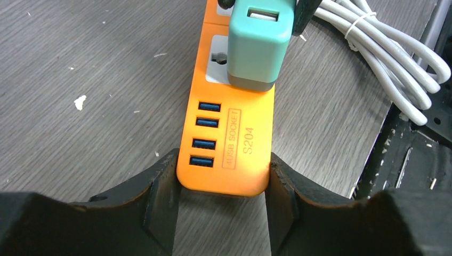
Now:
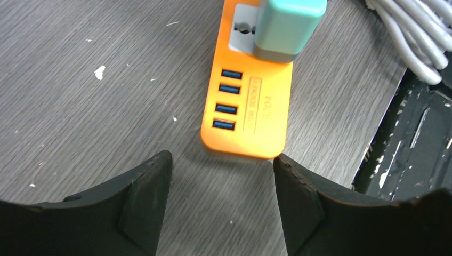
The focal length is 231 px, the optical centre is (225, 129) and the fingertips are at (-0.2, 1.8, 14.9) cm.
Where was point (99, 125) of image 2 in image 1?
[74, 159]
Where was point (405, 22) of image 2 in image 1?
[388, 63]
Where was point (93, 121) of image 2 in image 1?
[68, 154]
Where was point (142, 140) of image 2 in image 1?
[120, 176]
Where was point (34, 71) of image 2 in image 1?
[8, 98]
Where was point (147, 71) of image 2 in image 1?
[130, 102]
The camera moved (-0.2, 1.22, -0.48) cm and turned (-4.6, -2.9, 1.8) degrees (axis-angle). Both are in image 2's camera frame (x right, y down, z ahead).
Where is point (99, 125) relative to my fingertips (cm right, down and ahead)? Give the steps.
Match in image 1: (74, 159)
Lens distortion: small
With the camera's turn undone = (74, 159) rotated by (4.6, 2.9, -1.8) degrees = (92, 144)
Disparity in y = 144 - 125 = 19 px
Pixels from centre = 144 - 129 = 15 px
Depth = (focal length * move down - pixels from centre * move ahead) / disparity = (231 * 1.22 - 15 * (-0.48)) / 19 = (281.82 - (-7.2)) / 19 = 289.02 / 19 = 15.2 cm
Right of the camera = (x - centre x) * depth / focal length = (99 - 225) * 15.2 / 231 = -8.3 cm
Down from the camera = (y - centre y) * depth / focal length = (125 - 129) * 15.2 / 231 = -0.3 cm
Offset = (right, down, depth) - fingertips = (-8.3, -0.3, 15.2) - (-0.2, 1.8, 14.9) = (-8.1, -2.1, 0.3) cm
Would closing now pinch that exact spot? no
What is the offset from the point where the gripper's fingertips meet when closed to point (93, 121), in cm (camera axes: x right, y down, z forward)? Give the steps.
Match in image 1: (68, 154)
Lens distortion: small
With the camera's turn undone = (68, 154) rotated by (4.6, 2.9, -1.8) degrees = (86, 139)
Disparity in y = 139 - 121 = 18 px
Pixels from centre = 139 - 129 = 10 px
Depth = (focal length * move down - pixels from centre * move ahead) / disparity = (231 * 1.22 - 10 * (-0.48)) / 18 = (281.82 - (-4.8)) / 18 = 286.62 / 18 = 15.9 cm
Right of the camera = (x - centre x) * depth / focal length = (93 - 225) * 15.9 / 231 = -9.1 cm
Down from the camera = (y - centre y) * depth / focal length = (121 - 129) * 15.9 / 231 = -0.6 cm
Offset = (right, down, depth) - fingertips = (-9.1, -0.6, 15.9) - (-0.2, 1.8, 14.9) = (-8.9, -2.4, 1.0) cm
Would closing now pinch that exact spot? no
